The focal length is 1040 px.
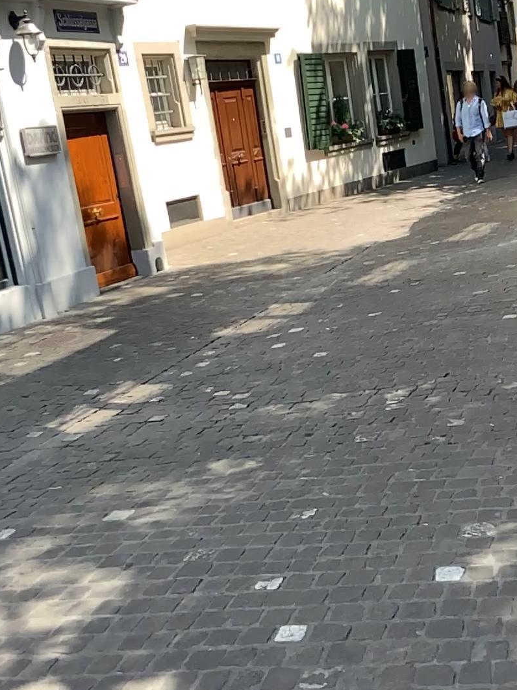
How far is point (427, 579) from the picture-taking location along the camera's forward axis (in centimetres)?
310

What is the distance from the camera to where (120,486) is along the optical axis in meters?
4.60

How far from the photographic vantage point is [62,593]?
358cm

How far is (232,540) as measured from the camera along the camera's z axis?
3739 mm

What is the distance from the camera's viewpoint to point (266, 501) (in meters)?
4.07

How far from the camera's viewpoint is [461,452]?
163 inches
